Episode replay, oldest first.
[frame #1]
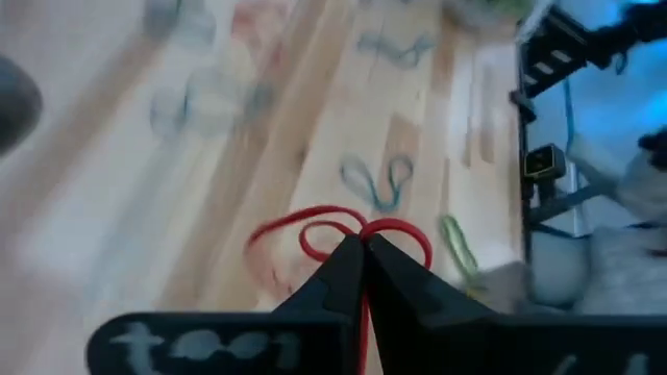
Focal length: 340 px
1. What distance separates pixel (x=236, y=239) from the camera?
Around 301 mm
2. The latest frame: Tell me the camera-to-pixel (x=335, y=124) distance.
Around 394 mm
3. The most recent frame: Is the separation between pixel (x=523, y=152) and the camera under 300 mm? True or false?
False
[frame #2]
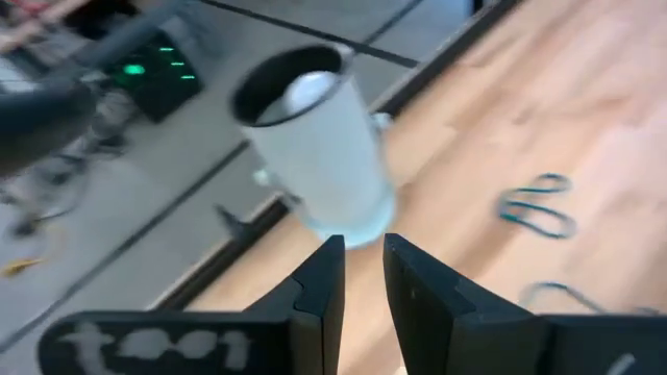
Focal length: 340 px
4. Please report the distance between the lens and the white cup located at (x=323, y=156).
Around 274 mm
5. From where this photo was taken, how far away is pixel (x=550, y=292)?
Around 293 mm
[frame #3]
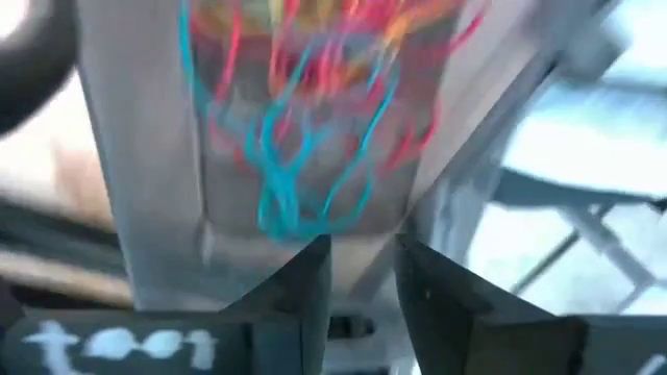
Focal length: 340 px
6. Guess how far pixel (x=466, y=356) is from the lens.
Around 63 mm
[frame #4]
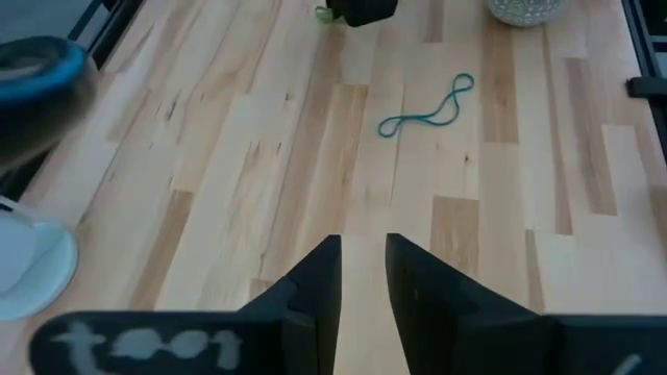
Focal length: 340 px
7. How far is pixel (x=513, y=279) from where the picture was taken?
Around 314 mm
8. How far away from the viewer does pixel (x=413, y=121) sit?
Around 402 mm
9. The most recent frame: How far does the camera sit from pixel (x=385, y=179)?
Around 373 mm
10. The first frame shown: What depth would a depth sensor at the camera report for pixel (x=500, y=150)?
Around 517 mm
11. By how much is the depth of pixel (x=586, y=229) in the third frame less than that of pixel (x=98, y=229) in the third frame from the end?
1771 mm
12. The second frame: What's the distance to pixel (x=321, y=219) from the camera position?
Around 354 mm
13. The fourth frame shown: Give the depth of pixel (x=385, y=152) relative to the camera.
Around 387 mm
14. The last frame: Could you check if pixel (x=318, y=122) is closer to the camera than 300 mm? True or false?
False
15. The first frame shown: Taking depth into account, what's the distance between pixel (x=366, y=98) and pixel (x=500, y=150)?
Around 238 mm
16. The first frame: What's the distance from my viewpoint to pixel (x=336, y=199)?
Around 360 mm
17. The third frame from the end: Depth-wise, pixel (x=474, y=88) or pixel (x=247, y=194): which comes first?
Pixel (x=474, y=88)
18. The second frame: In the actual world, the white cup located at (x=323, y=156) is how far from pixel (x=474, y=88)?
Around 308 mm
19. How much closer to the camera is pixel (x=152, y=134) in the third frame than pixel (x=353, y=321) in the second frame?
179 mm
